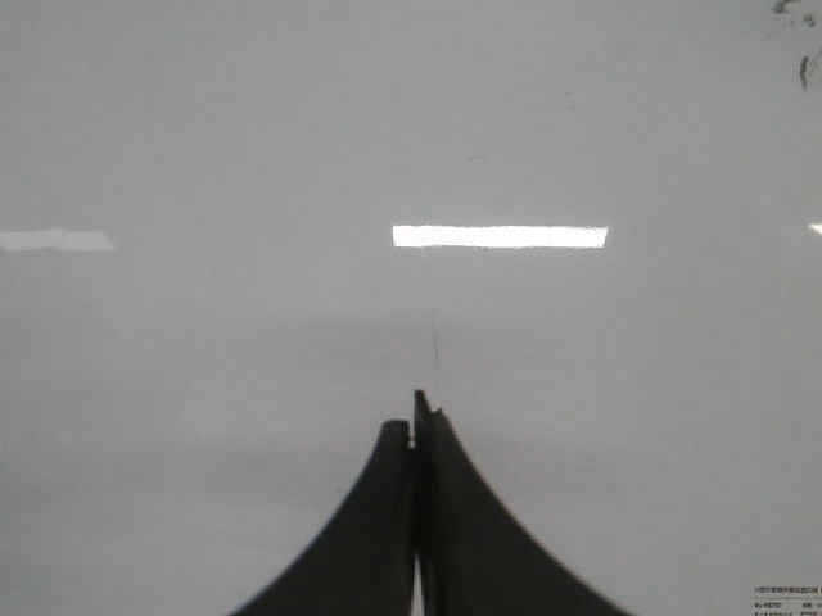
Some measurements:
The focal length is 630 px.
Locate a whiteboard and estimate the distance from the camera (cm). (193,128), 32 cm
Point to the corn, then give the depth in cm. No corn in view.
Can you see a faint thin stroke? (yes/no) Yes.
